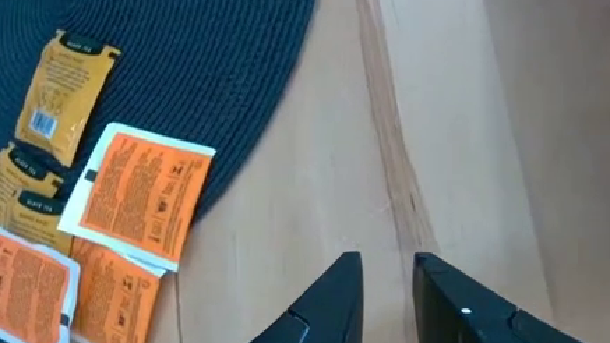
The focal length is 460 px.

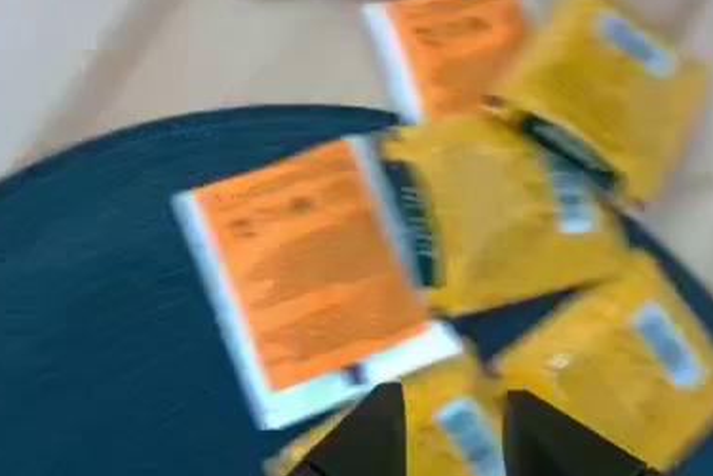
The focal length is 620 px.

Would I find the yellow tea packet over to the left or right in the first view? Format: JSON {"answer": "left"}
